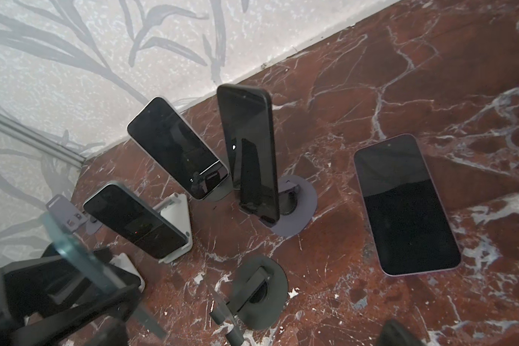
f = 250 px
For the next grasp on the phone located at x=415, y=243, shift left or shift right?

right

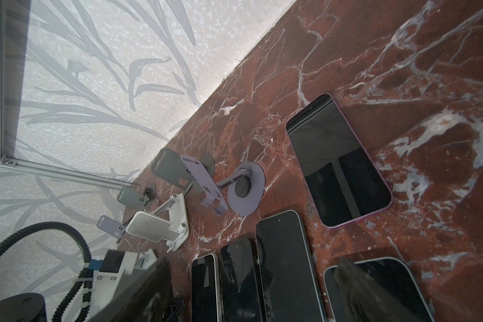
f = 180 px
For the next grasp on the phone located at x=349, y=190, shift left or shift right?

right

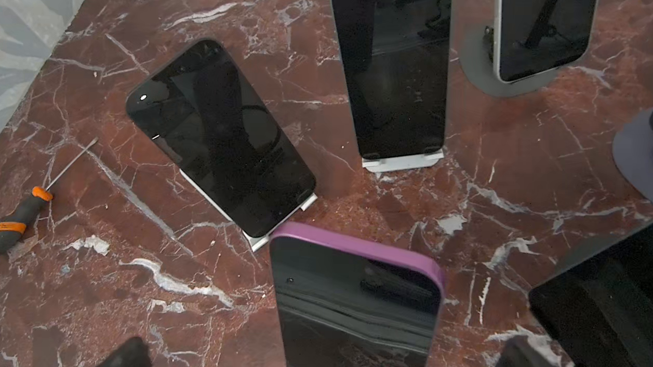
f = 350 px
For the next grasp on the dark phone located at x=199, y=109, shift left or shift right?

left

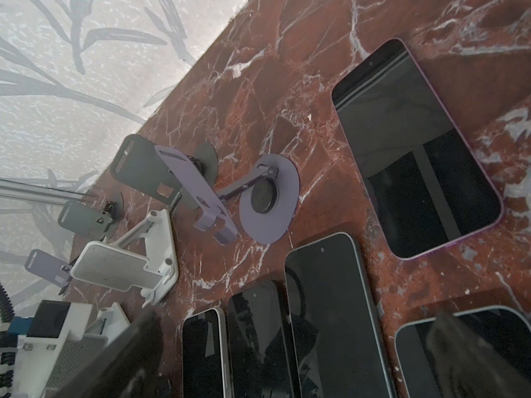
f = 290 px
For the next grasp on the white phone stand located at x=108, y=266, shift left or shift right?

left

